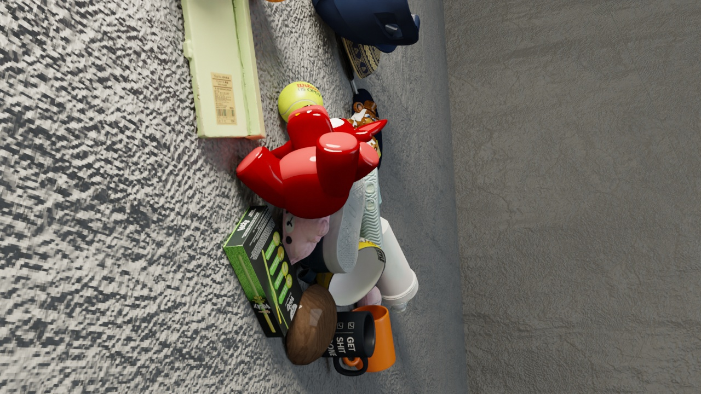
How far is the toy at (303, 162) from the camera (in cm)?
65.3
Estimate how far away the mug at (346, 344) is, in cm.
80.1
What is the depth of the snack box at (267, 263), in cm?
62.5
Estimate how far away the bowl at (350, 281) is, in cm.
81.3
